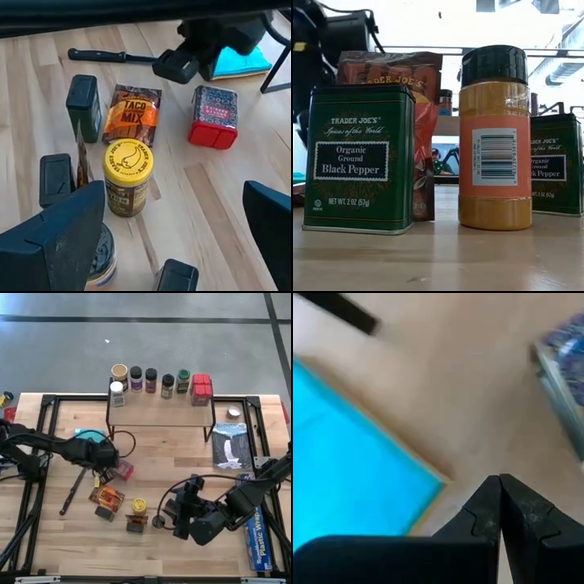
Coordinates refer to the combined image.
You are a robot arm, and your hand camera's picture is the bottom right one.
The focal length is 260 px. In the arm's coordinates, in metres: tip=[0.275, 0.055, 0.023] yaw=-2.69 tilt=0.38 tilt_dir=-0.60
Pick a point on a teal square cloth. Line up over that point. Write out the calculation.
Teal square cloth: at (307, 454)
Where the gripper would land: (502, 475)
Offset right in the image ≈ -0.106 m
Offset up in the image ≈ 0.011 m
Image right, in the arm's axes = (cos(yaw), sin(yaw)) = (cos(-2.69), sin(-2.69)) = (-0.900, -0.436)
Image up, in the arm's axes = (-sin(yaw), cos(yaw)) = (0.436, -0.900)
Move = offset right × image right + offset up × image up = -0.106 × (-0.900, -0.436) + 0.011 × (0.436, -0.900) = (0.100, 0.036) m
New position = tip + move = (0.275, 0.055) + (0.100, 0.036) = (0.375, 0.091) m
Distance to move = √(0.100² + 0.036²) = 0.106 m
Already lined up (within 0.02 m)? 0.106 ≥ 0.02, so no
